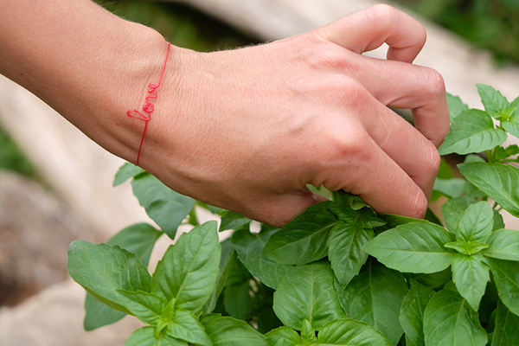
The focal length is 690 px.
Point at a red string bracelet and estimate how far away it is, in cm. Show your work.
Pixel: (148, 105)
Opposite edges: (135, 164), (168, 42)
Apparent size = sqrt((168 - 135)^2 + (164 - 42)^2) = 126 px
Physical size ≈ 5.7 cm
Depth = focal length * physical size / apparent size = 690 * 5.7 / 126 = 31.2 cm
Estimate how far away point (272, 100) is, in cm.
30.9
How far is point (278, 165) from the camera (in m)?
0.301
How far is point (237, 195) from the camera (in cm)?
31.8
